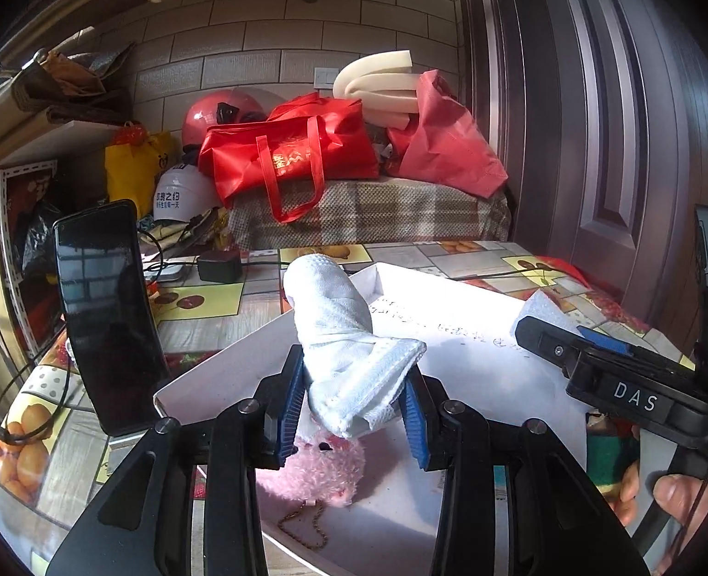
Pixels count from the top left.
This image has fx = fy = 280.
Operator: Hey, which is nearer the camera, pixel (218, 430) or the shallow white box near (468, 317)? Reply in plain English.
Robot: Of pixel (218, 430) and the shallow white box near (468, 317), nearest the camera position is pixel (218, 430).
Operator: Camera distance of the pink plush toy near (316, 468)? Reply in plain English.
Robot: The distance from the camera to the pink plush toy near (316, 468) is 11 centimeters.
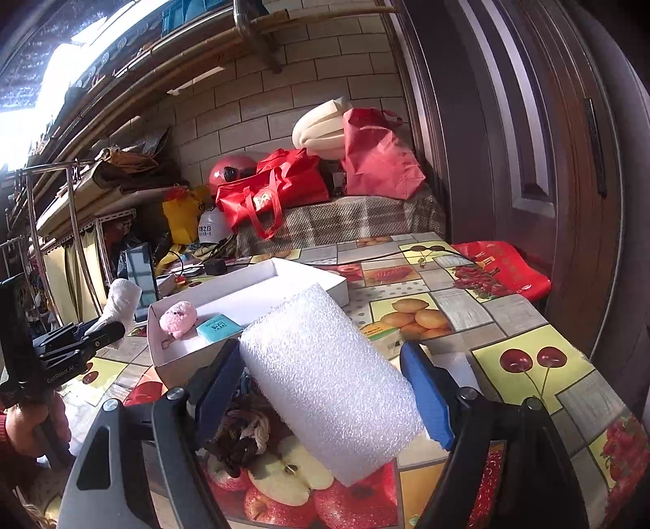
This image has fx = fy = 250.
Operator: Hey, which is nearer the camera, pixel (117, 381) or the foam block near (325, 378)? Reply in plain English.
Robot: Of pixel (117, 381) and the foam block near (325, 378), nearest the camera position is the foam block near (325, 378).
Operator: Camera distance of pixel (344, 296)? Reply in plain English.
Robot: The distance from the camera to pixel (344, 296) is 38 centimeters.
